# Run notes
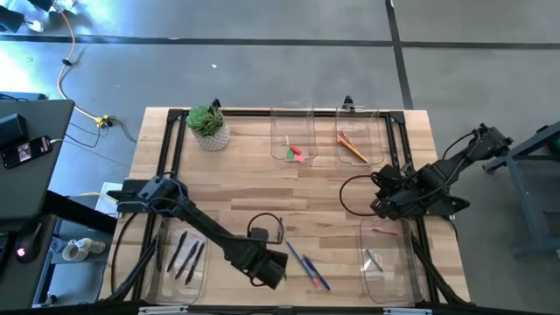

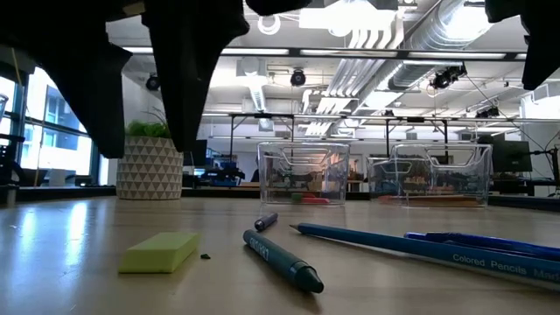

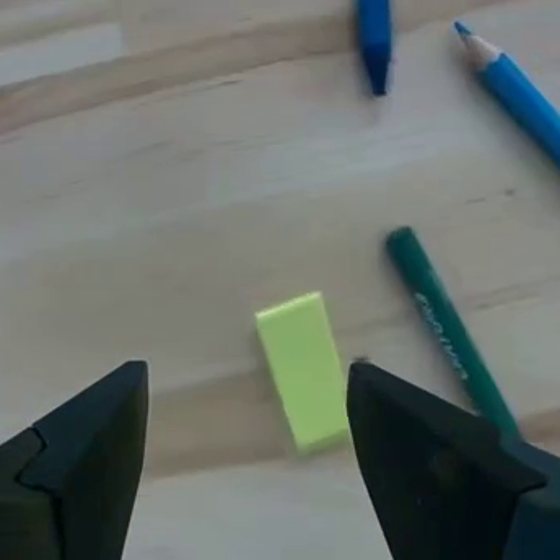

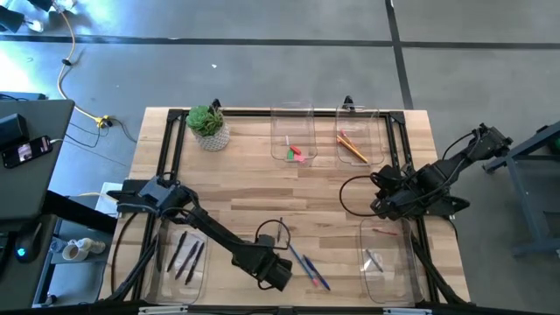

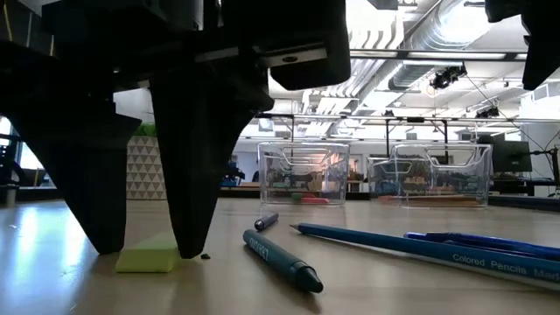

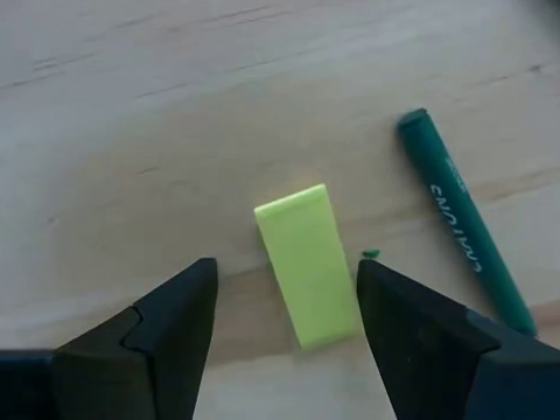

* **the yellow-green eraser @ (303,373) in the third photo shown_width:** 0.9 inches
